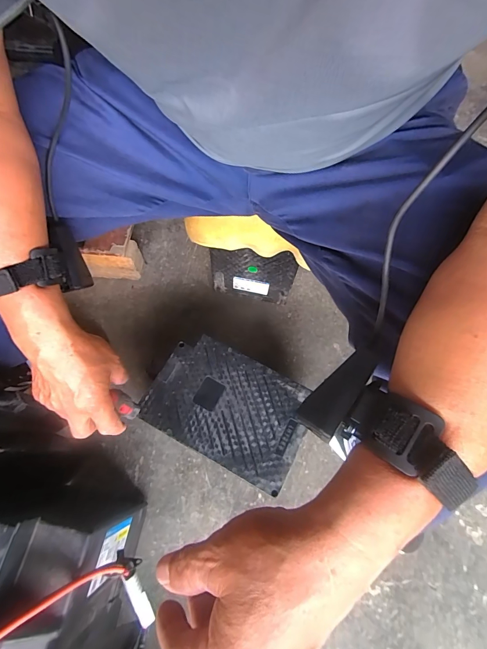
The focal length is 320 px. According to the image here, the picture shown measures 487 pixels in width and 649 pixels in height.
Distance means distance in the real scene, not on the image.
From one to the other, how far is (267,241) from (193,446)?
0.349 m

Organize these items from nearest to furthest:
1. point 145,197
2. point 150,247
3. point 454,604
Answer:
point 145,197 → point 454,604 → point 150,247

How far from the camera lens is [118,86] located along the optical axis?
13.63 inches

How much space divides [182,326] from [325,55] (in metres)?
0.633

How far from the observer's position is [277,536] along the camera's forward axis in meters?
0.175

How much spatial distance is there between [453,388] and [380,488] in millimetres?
66

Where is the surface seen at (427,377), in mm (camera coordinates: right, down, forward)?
(104, 30, 183)

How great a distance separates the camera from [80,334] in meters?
0.335

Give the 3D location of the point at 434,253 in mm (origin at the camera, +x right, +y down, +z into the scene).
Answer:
(163, -61, 276)

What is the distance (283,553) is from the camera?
0.553 ft

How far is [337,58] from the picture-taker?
0.163 metres

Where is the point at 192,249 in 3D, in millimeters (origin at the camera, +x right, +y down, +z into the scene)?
(-132, -192, 827)

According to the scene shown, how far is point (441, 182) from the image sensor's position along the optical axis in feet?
0.938

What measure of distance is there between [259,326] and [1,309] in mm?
527

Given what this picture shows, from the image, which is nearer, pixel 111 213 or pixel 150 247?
pixel 111 213

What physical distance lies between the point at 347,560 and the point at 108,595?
490 mm

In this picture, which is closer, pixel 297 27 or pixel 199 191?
pixel 297 27

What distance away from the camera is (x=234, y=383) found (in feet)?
1.805

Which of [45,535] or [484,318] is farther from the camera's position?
[45,535]

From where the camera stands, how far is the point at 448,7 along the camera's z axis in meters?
0.141

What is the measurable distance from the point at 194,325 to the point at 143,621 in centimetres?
51.0

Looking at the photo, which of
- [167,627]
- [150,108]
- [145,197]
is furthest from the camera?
[145,197]

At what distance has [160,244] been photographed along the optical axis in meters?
0.830
